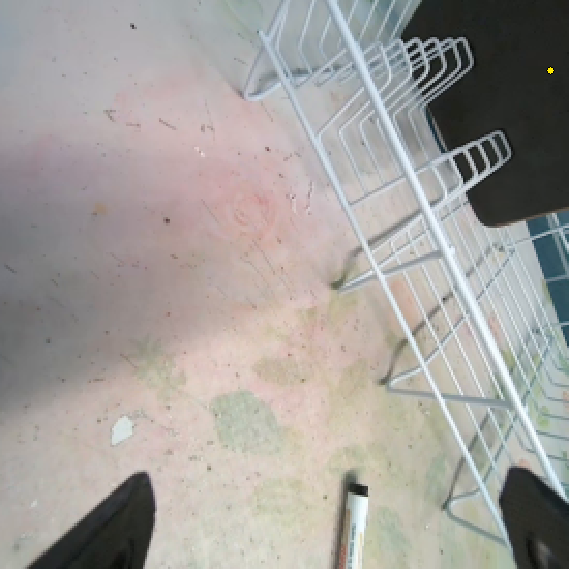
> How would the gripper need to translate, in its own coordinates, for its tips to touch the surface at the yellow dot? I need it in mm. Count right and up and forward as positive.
[+158, +98, +219]
